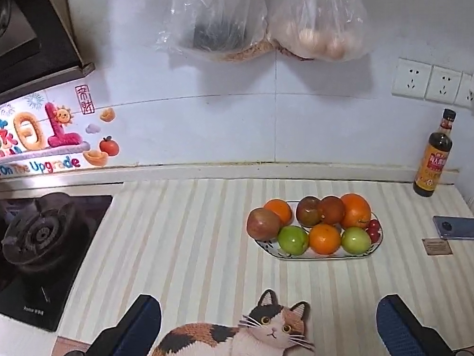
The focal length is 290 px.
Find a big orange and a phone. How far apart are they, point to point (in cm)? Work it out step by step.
Big orange: pixel (358, 210), depth ≈ 56.6 cm
Phone: pixel (450, 227), depth ≈ 62.2 cm
Offset across the image ≈ 27.6 cm
Depth offset = 62.2 - 56.6 = 5.6 cm
Distance = √(offset across the image² + depth offset²) = √(27.6² + 5.6²) = 28.2 cm
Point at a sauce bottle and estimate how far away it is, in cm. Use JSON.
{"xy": [440, 144], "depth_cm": 60.0}
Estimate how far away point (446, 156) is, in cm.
61.2
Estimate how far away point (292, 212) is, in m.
0.619
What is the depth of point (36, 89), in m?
0.448
